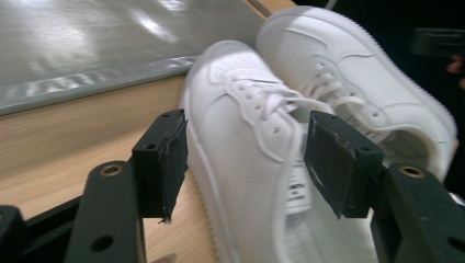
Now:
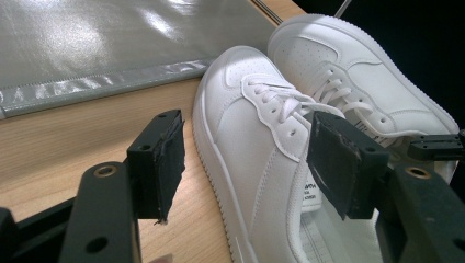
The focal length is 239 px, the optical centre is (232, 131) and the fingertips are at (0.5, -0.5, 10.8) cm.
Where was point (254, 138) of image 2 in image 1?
[237, 137]
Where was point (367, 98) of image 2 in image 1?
[359, 91]
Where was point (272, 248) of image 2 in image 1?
[256, 254]
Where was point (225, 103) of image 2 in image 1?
[209, 101]
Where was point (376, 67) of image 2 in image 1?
[367, 59]
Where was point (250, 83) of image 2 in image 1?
[235, 79]
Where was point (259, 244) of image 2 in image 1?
[243, 250]
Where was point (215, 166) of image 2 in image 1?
[199, 166]
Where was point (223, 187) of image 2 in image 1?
[207, 190]
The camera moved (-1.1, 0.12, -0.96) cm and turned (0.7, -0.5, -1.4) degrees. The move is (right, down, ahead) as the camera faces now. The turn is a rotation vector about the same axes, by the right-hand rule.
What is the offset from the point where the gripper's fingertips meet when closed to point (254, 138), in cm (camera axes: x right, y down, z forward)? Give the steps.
In image 1: (237, 137)
Lens distortion: small
Corrected for the turn = (237, 137) rotated by (-0.7, 0.5, 1.4) degrees = (239, 140)
Parallax in x = 239 - 254 = -15 px
Pixels from centre = 239 - 232 = 7 px
Depth = (focal length * move right - pixels from centre * move ahead) / parallax = (239 * (-1.1) - 7 * (-0.96)) / (-15) = (-262.9 - (-6.72)) / (-15) = -256.18 / (-15) = 17.1 cm
Right of the camera = (x - centre x) * depth / focal length = (254 - 232) * 17.1 / 239 = 1.6 cm
Down from the camera = (y - centre y) * depth / focal length = (138 - 131) * 17.1 / 239 = 0.5 cm
From the fingertips = (right, down, depth) - fingertips = (1.6, 0.5, 17.1) - (0.5, -0.5, 10.8) = (1.1, 1.0, 6.3) cm
Is that point where the fingertips would close? no
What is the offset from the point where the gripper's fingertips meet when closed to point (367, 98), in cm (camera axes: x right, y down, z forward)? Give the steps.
In image 1: (359, 91)
Lens distortion: small
Corrected for the turn = (359, 91) rotated by (-0.7, 0.5, 1.4) degrees = (362, 97)
Parallax in x = 362 - 367 = -5 px, too small to triangulate
Depth by eye ≈ 26.3 cm
Right of the camera ≈ 15.0 cm
Down from the camera ≈ -3.7 cm
From the fingertips = (right, down, depth) - fingertips = (15.0, -3.7, 26.3) - (0.5, -0.5, 10.8) = (14.5, -3.2, 15.5) cm
Is that point where the fingertips would close? no
